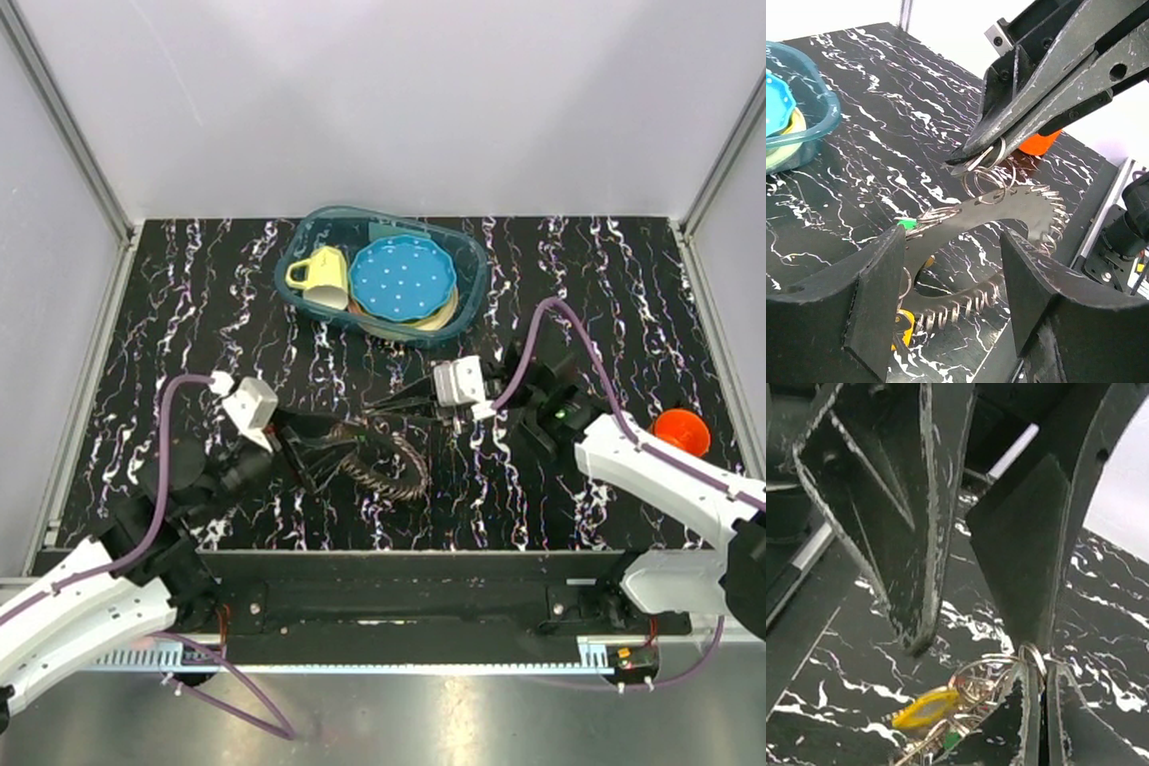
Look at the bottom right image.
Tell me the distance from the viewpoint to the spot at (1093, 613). 60.1 cm
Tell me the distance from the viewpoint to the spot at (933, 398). 15.5 cm
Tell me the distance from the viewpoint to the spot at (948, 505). 16.0 cm
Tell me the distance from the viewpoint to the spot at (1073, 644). 56.0 cm
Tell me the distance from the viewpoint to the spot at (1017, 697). 11.4 cm
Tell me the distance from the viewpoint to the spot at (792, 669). 43.9 cm
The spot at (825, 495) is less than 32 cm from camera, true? Yes
